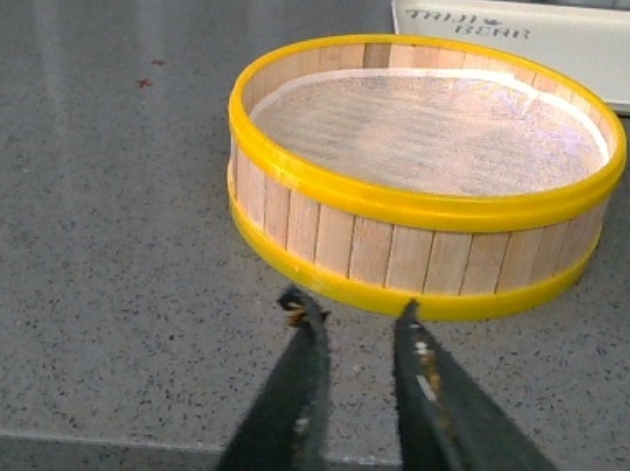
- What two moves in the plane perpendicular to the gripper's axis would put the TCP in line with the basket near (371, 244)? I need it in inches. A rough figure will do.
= 1 right, 4 down
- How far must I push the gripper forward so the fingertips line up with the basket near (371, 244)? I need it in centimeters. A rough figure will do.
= 17
